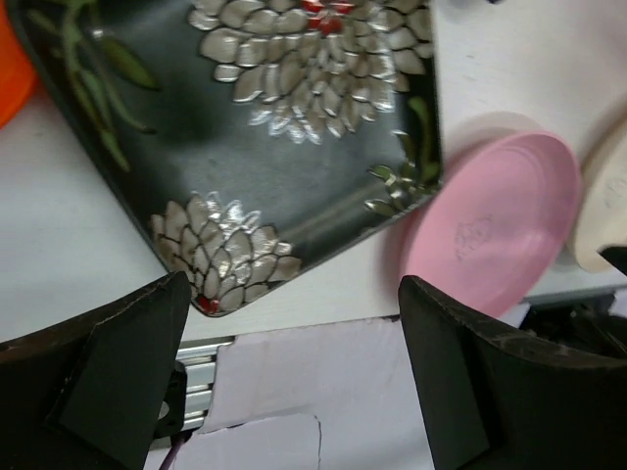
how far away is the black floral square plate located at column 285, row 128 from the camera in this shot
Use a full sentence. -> The estimated depth of the black floral square plate located at column 285, row 128 from the camera is 230 millimeters.
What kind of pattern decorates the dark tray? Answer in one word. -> Floral
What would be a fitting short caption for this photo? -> Gripper above a floral tray and pink dish
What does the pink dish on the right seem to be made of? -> It seems to be made of plastic.
